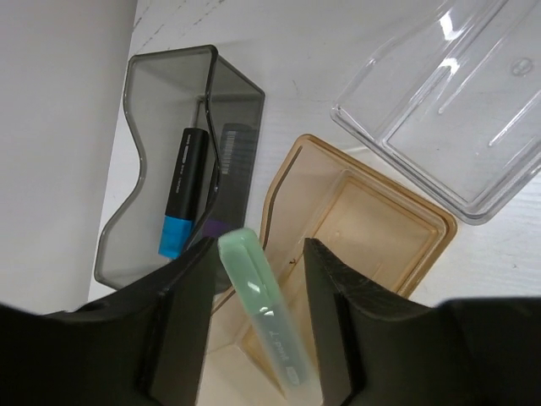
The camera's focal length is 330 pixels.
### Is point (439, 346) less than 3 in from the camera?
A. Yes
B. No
A

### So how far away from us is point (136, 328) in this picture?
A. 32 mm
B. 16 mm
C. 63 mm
C

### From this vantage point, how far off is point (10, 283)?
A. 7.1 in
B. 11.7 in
B

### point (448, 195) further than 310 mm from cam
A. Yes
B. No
B

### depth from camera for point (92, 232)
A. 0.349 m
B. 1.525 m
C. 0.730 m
A

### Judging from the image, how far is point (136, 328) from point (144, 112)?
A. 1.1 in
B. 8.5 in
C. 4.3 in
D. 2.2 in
B

